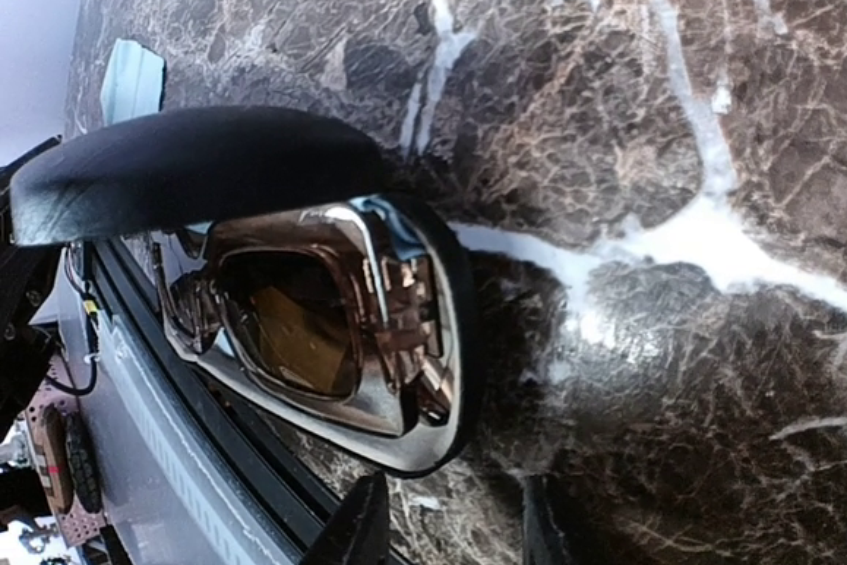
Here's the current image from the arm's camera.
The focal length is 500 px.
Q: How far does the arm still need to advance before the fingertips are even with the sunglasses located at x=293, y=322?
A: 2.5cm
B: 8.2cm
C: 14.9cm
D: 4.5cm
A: A
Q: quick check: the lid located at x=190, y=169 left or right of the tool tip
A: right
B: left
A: B
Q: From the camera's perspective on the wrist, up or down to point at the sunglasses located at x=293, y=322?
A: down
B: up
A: B
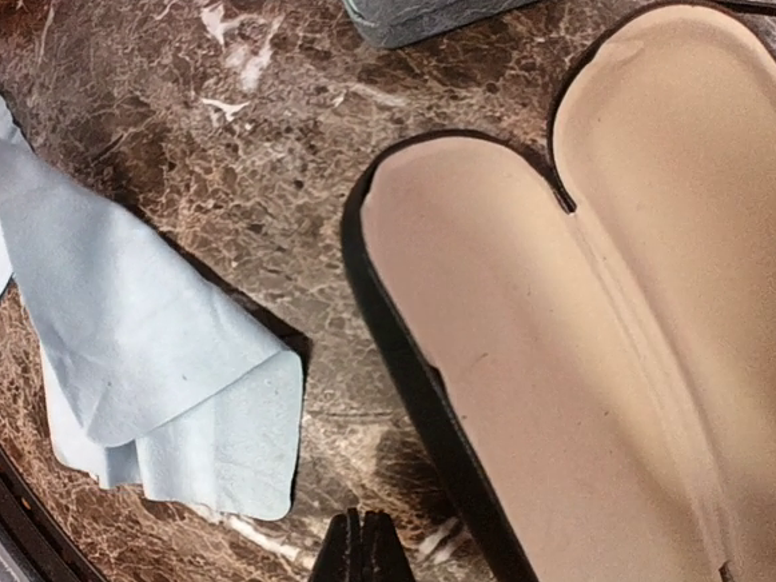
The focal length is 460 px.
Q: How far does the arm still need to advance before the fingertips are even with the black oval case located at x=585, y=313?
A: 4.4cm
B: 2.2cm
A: B
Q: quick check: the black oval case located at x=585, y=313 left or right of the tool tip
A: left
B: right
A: B
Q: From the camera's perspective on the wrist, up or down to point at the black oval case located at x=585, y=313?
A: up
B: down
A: A
